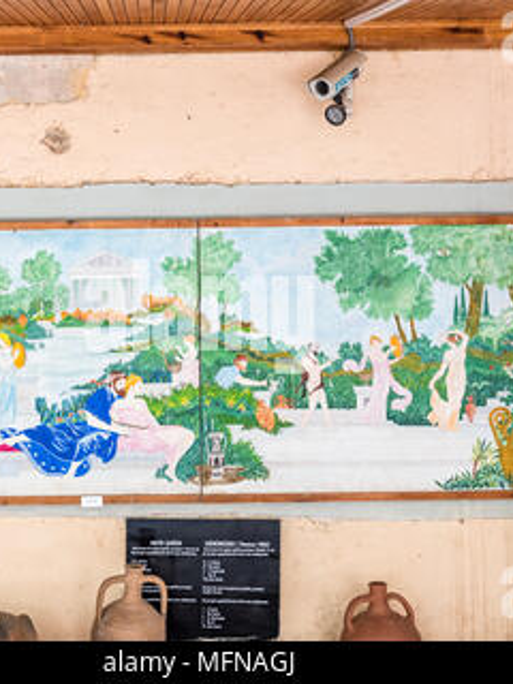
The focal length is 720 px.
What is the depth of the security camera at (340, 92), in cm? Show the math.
Edge pixels: (353, 48), (330, 125)
Physical span: about 26.8 cm
Span in pixels = sqrt((353 - 330)^2 + (125 - 48)^2) = 80 px
Depth = focal length * physical span / span in pixels = 720 * 26.8 / 80 = 241.2 cm
